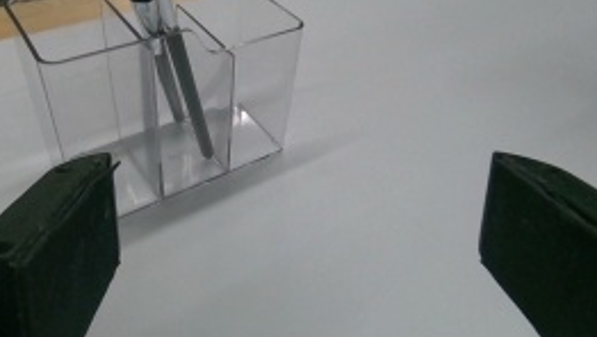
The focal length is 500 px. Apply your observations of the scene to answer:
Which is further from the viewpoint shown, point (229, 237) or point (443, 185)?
point (443, 185)

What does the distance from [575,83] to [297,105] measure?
22.9 cm

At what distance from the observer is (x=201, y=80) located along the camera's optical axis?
226 mm

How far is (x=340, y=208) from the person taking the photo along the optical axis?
0.280 m

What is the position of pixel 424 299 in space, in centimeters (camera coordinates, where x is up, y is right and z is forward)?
(-6.2, 6.0, 24.6)

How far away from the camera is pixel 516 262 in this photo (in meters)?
0.093

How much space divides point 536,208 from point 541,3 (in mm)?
501

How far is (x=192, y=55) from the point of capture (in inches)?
8.40

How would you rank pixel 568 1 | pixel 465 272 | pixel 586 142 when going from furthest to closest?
pixel 568 1 → pixel 586 142 → pixel 465 272

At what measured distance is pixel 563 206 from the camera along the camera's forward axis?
82mm

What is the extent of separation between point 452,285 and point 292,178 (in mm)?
101

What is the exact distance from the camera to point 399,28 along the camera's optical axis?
43.9 cm

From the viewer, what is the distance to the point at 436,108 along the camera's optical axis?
36.0 centimetres

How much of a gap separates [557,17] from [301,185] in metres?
0.354

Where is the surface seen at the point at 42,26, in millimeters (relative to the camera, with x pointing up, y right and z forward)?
(65, -117, 212)

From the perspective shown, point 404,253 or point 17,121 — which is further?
point 17,121

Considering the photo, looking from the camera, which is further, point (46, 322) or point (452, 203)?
point (452, 203)

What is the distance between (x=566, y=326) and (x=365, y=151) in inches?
9.36

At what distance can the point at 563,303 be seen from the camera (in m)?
0.082

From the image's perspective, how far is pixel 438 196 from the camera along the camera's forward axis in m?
0.297

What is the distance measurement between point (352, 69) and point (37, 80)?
246mm

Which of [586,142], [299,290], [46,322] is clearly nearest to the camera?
[46,322]

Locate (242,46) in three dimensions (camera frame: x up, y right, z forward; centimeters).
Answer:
(5.7, -2.6, 22.7)
